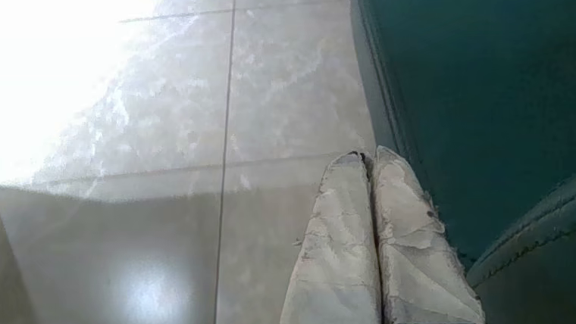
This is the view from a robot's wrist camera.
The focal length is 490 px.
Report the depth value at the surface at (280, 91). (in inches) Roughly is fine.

44 inches

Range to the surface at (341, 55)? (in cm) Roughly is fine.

117 centimeters

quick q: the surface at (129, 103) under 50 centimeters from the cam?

No

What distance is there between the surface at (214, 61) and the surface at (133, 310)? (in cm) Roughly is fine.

62 centimeters

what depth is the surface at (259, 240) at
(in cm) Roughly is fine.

87 centimeters

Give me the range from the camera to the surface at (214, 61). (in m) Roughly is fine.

1.19 meters

